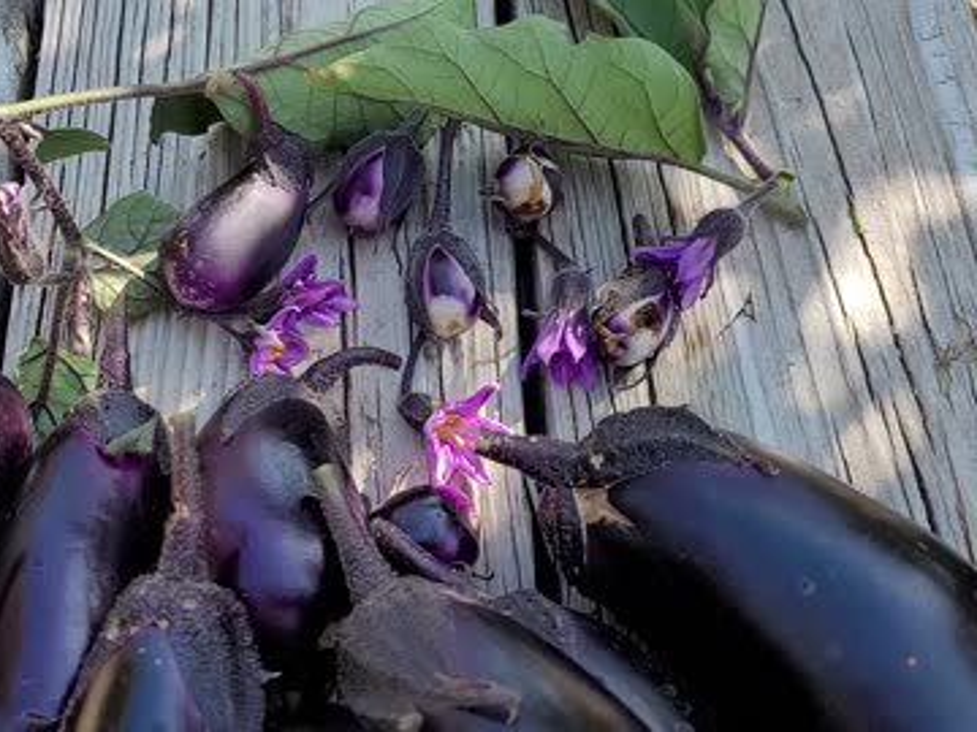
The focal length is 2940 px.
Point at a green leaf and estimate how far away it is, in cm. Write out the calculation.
Location: (535, 85)
Edge pixels: (318, 71), (698, 112)
Apparent size = sqrt((698 - 318)^2 + (112 - 71)^2) = 382 px
Real size ≈ 11.3 cm
Distance from the camera = focal length * real size / apparent size = 2940 * 11.3 / 382 = 87.0 cm
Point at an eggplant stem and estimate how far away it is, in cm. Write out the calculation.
Location: (185, 508)
Edge pixels: (183, 578), (185, 413)
Apparent size = sqrt((185 - 183)^2 + (578 - 413)^2) = 165 px
Real size ≈ 4.0 cm
Distance from the camera = focal length * real size / apparent size = 2940 * 4.0 / 165 = 71.3 cm
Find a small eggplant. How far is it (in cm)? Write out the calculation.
Location: (278, 500)
Edge pixels: (270, 662), (283, 378)
Apparent size = sqrt((283 - 270)^2 + (662 - 378)^2) = 284 px
Real size ≈ 7.1 cm
Distance from the camera = focal length * real size / apparent size = 2940 * 7.1 / 284 = 73.5 cm
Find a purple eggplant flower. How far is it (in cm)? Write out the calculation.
Location: (460, 440)
Edge pixels: (446, 492), (476, 391)
Apparent size = sqrt((476 - 446)^2 + (492 - 391)^2) = 105 px
Real size ≈ 2.9 cm
Distance from the camera = focal length * real size / apparent size = 2940 * 2.9 / 105 = 81.2 cm
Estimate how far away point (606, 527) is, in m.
0.751
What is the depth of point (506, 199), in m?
0.884
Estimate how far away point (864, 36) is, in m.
0.949
